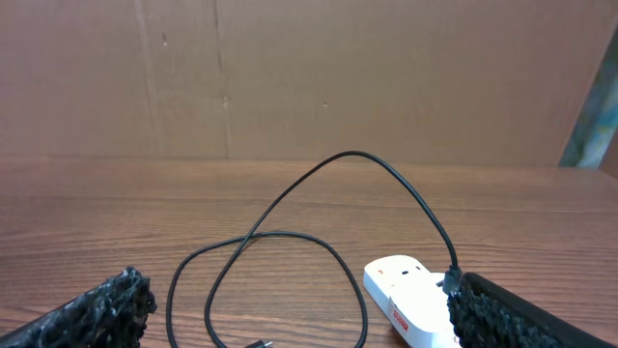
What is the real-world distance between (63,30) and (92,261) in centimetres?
45.2

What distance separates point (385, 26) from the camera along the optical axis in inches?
21.19

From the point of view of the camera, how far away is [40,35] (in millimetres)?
568

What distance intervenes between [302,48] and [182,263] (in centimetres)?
40.4

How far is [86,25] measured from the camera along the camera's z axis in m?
0.558

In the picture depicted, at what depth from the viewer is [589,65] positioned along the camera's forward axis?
54.9 cm

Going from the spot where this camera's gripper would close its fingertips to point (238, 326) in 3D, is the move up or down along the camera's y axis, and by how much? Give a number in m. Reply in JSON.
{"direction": "down", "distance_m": 0.108}

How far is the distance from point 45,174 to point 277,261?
506 mm

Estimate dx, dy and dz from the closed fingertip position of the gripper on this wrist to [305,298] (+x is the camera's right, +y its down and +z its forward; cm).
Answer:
(-0.1, 9.4, 22.7)

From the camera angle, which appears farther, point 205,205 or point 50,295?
point 205,205

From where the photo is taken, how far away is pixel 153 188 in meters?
0.531

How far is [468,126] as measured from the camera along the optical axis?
0.600 m

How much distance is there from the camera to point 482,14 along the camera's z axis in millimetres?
525

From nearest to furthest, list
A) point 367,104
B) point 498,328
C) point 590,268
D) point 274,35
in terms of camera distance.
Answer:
1. point 498,328
2. point 590,268
3. point 274,35
4. point 367,104

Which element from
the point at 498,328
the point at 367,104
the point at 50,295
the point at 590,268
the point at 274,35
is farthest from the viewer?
the point at 367,104

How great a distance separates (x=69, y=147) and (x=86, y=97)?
4.90 inches

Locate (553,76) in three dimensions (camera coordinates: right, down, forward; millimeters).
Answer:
(445, -172, 558)

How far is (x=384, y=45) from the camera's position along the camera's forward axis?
0.550 metres

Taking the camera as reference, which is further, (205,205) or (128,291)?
(205,205)

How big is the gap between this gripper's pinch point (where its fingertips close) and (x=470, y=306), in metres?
0.047

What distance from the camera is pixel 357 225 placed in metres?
0.435

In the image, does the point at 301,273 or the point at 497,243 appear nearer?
the point at 301,273

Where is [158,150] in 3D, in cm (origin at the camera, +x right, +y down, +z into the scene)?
(-30.5, -4.6, 64.6)

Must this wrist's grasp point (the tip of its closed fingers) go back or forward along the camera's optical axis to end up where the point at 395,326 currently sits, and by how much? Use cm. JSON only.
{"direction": "forward", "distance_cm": 17.1}

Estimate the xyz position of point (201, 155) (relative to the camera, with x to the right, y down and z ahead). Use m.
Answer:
(-0.217, -0.036, 0.646)

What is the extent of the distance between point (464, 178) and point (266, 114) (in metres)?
0.388

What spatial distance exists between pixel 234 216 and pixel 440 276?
0.953 ft
